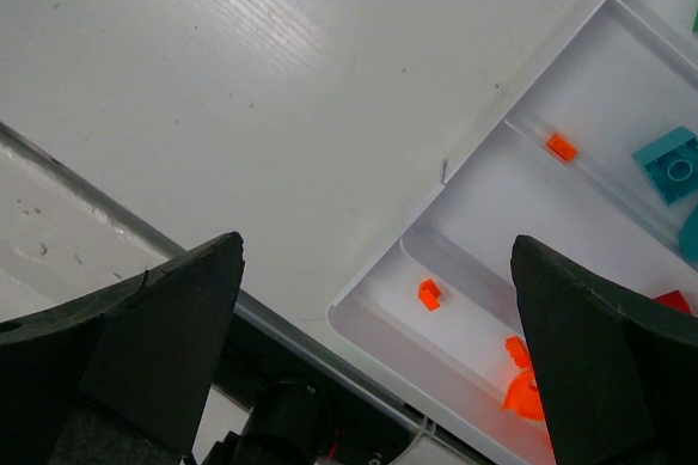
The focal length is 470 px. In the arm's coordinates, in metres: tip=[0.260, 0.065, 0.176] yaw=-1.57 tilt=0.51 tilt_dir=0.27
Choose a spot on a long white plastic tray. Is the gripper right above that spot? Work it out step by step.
Long white plastic tray: at (636, 75)
Spot straight below the gripper: (425, 119)
Offset right in the picture ≈ 0.121 m
Offset up in the picture ≈ 0.031 m
Picture right, in the arm's axes = (cos(yaw), sin(yaw)) = (cos(-1.57), sin(-1.57)) = (0.001, -1.000)
Picture up, in the arm's axes = (-sin(yaw), cos(yaw)) = (1.000, 0.001)
Move = offset right × picture right + offset up × picture up = 0.121 × (0.001, -1.000) + 0.031 × (1.000, 0.001) = (0.031, -0.121) m
Target = tip + move = (0.260, 0.065) + (0.031, -0.121) = (0.291, -0.056) m
Length of the move = √(0.031² + (-0.121)²) = 0.125 m
Lined up (within 0.02 m)? 0.125 ≥ 0.02, so no
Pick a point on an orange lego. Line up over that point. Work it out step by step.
Orange lego: at (558, 144)
Spot straight below the gripper: (425, 119)
Offset right in the picture ≈ 0.082 m
Offset up in the picture ≈ -0.009 m
Picture right, in the arm's axes = (cos(yaw), sin(yaw)) = (cos(-1.57), sin(-1.57)) = (0.001, -1.000)
Picture up, in the arm's axes = (-sin(yaw), cos(yaw)) = (1.000, 0.001)
Move = offset right × picture right + offset up × picture up = 0.082 × (0.001, -1.000) + (-0.009) × (1.000, 0.001) = (-0.009, -0.082) m
Target = tip + move = (0.260, 0.065) + (-0.009, -0.082) = (0.251, -0.017) m
Length of the move = √((-0.009)² + (-0.082)²) = 0.082 m
Lined up to begin with (within 0.02 m)? 0.082 ≥ 0.02, so no
